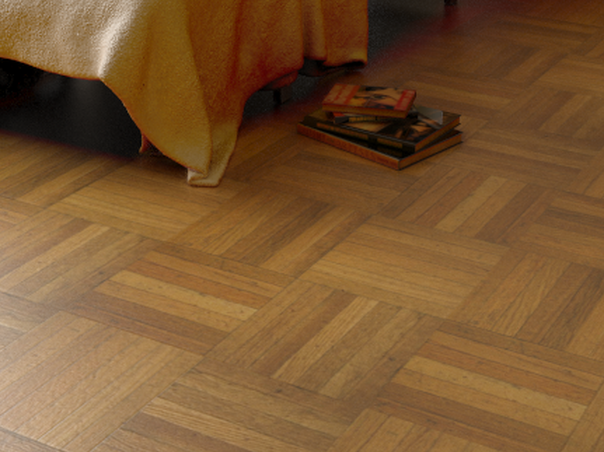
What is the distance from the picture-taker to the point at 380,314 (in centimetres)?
191

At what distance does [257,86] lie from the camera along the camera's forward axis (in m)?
2.62

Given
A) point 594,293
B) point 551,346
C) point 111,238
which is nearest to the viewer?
point 551,346

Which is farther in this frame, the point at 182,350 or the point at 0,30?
the point at 0,30

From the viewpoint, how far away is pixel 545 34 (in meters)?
3.16

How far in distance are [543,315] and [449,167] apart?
564 millimetres

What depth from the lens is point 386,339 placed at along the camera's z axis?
6.07 ft

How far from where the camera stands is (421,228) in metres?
2.17

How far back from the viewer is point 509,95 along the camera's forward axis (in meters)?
2.75

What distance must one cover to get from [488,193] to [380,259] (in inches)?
12.9

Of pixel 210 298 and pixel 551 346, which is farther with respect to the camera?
pixel 210 298

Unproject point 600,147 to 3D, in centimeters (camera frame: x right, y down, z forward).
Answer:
(60, -16, 248)

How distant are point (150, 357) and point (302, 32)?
103cm

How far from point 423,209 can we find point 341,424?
25.8 inches

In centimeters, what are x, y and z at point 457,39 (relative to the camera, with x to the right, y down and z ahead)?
(40, -47, 312)

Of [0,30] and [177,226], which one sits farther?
[0,30]

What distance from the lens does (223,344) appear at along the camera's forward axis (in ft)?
6.05

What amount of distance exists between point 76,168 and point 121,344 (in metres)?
0.65

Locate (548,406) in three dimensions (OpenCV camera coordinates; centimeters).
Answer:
(33, 24, 169)

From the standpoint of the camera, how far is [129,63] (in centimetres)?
226

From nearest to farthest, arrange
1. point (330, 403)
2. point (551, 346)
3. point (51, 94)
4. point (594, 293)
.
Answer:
point (330, 403) → point (551, 346) → point (594, 293) → point (51, 94)

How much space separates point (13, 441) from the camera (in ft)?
5.43

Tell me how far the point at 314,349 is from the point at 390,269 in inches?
10.4
